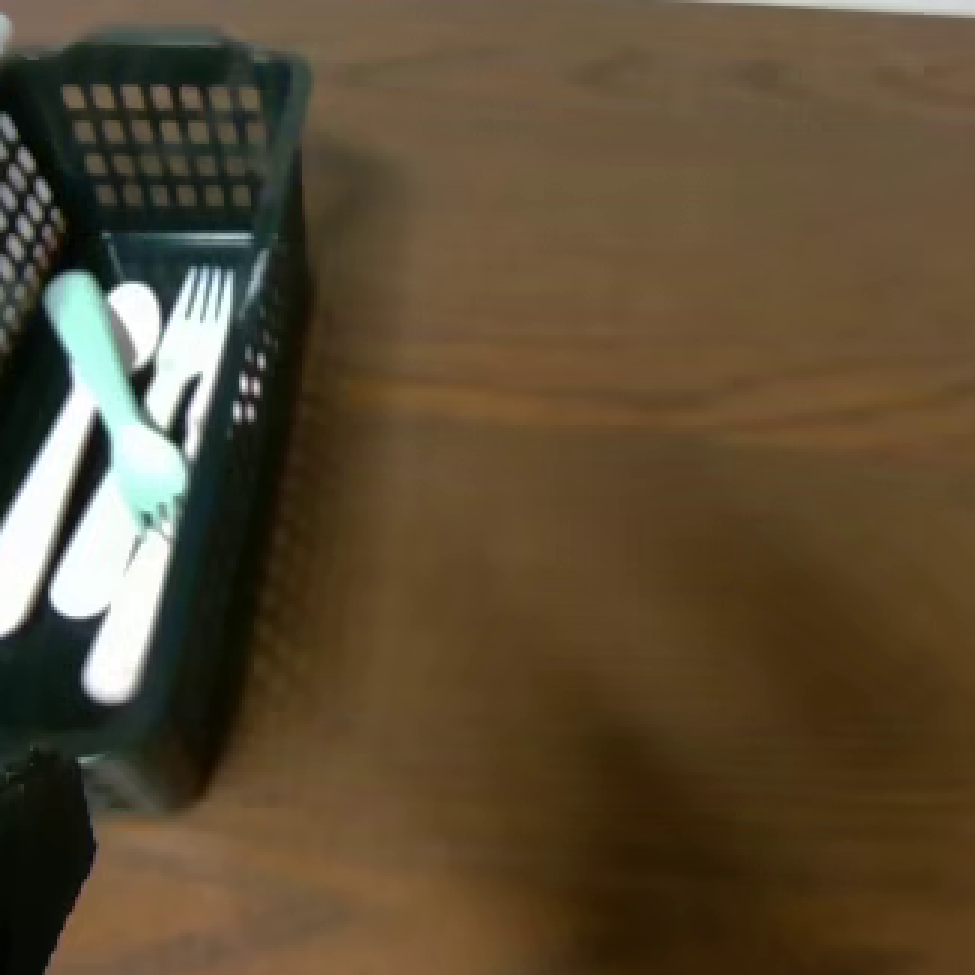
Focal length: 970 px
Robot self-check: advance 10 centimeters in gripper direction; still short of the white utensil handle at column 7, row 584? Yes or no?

yes

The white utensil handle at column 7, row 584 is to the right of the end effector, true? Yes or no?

no

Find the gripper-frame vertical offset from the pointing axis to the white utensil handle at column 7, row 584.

9.7 centimeters down

